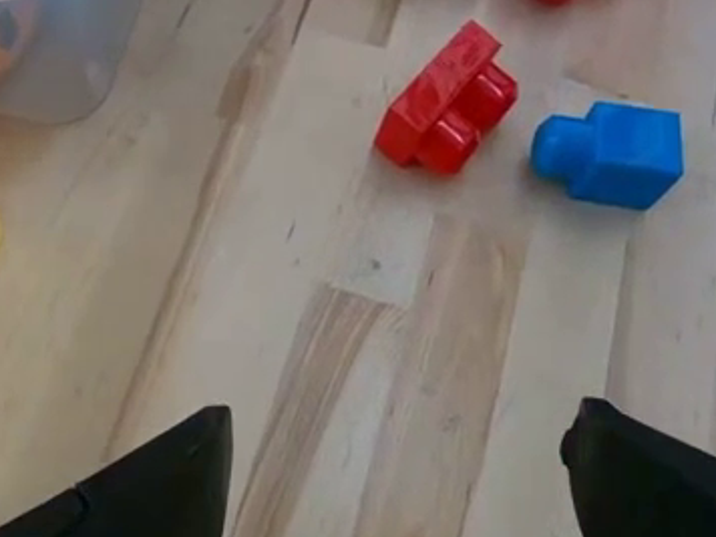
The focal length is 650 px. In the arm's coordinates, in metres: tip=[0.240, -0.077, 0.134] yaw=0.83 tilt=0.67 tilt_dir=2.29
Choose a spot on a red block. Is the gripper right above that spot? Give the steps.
Red block: at (447, 99)
Spot straight below the gripper: (333, 487)
Error right in the picture ~ 0.047 m
Error up in the picture ~ 0.156 m
Picture right, in the arm's axes = (cos(yaw), sin(yaw)) = (cos(0.83), sin(0.83)) = (0.675, 0.738)
Picture up, in the arm's axes = (-sin(yaw), cos(yaw)) = (-0.738, 0.675)
Move = error right * picture right + error up * picture up = 0.047 * (0.675, 0.738) + 0.156 * (-0.738, 0.675) = (-0.083, 0.140) m
New position = tip + move = (0.240, -0.077) + (-0.083, 0.140) = (0.157, 0.063) m
Length of the move = sqrt((-0.083)**2 + 0.140**2) = 0.163 m
Lined up (within 0.02 m)? 0.163 >= 0.02, so no
